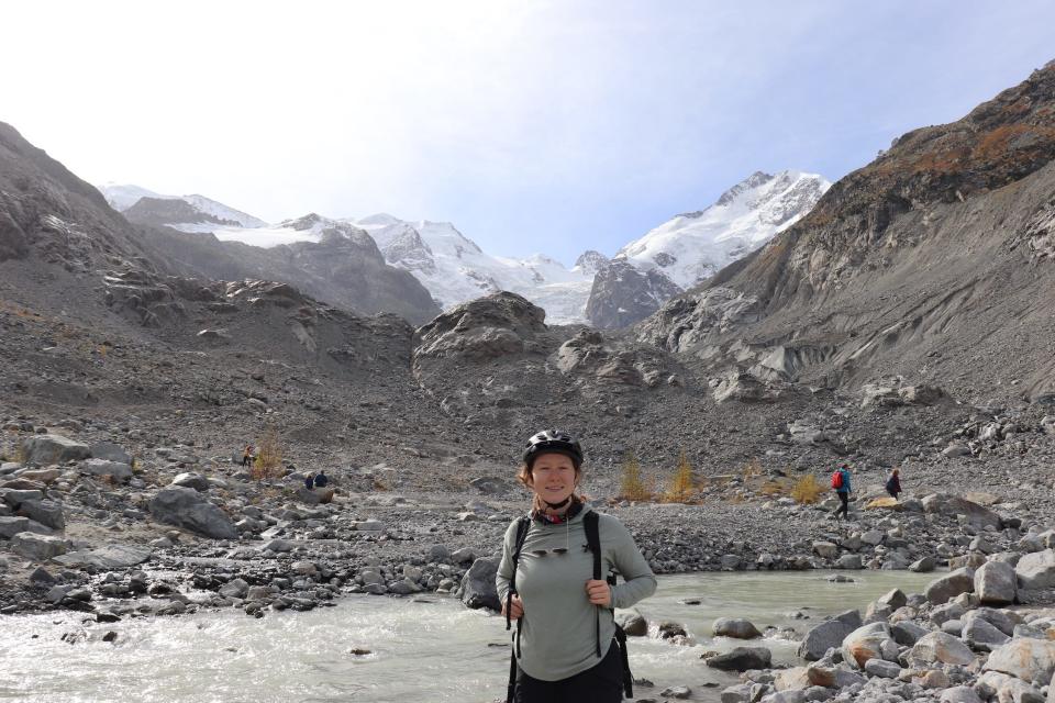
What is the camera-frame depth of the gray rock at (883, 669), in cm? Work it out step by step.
Edge pixels: (863, 666), (901, 670)
Actual size across the line of sight ≈ 39.8 cm
Size in the image = √((901 − 863)² + (670 − 666)²) = 38 px
Focal length ≈ 670 px
Distance from the camera = focal length × actual size ÷ size in the image = 670 × 39.8 ÷ 38 = 701.7 cm
